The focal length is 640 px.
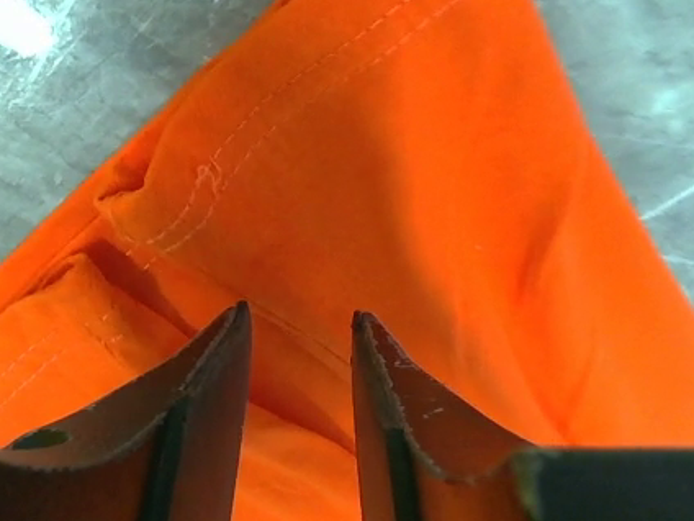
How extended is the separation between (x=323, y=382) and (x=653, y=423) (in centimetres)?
11.4

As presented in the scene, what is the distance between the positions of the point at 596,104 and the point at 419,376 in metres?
0.09

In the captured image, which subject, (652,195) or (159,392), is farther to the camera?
(652,195)

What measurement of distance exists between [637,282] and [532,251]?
39 millimetres

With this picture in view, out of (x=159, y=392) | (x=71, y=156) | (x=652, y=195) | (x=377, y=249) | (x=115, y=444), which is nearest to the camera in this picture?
(x=115, y=444)

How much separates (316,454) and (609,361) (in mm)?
91

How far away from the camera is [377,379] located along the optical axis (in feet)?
0.34

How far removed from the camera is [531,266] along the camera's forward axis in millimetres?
171

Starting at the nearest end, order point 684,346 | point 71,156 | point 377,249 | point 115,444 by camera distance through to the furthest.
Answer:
point 115,444
point 71,156
point 377,249
point 684,346

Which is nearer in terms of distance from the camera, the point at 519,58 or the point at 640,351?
the point at 519,58

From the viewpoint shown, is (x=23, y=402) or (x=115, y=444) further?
(x=23, y=402)

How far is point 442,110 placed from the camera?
144 millimetres

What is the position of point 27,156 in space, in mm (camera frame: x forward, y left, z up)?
(134, 69, 22)

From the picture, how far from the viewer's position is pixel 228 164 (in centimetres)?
13.7

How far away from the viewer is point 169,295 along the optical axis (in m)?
0.15

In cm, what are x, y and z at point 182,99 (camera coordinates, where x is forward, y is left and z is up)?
(13.3, 3.5, 3.4)

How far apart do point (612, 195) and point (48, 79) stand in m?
0.14

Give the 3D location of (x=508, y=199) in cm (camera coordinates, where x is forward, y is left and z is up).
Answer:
(16.1, -4.0, 1.5)

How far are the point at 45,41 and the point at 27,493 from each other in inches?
4.15

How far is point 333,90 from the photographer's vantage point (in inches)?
5.27

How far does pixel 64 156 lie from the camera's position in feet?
0.45

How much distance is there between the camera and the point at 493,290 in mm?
174

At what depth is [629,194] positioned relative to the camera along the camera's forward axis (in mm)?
177
